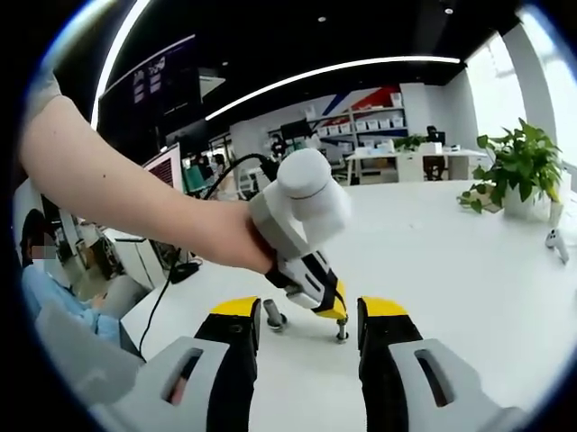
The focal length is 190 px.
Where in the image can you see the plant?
(518,166)

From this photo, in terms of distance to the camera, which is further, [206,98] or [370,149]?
[206,98]

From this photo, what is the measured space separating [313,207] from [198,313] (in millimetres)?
395

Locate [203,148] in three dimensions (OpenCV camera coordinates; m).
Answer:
(-1.161, -0.763, 1.884)

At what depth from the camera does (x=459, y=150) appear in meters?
2.304

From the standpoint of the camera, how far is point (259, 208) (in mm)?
150

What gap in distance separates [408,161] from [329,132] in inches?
128.75

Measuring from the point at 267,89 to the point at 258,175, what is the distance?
2.087 m

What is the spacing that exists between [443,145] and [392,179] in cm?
129.5

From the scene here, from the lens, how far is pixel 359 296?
33.0 centimetres

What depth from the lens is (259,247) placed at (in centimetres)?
16.2

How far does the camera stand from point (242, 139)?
19.725 feet

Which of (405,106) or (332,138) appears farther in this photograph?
(332,138)

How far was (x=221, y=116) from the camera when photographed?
18.530ft

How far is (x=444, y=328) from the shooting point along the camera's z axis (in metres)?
0.199

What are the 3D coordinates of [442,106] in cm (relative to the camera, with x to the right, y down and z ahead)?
(377.9, -297.7, 355.8)

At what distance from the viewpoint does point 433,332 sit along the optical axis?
0.666ft

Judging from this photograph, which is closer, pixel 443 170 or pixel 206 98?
pixel 443 170

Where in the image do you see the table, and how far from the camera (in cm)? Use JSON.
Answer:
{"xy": [450, 270], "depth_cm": 31.1}
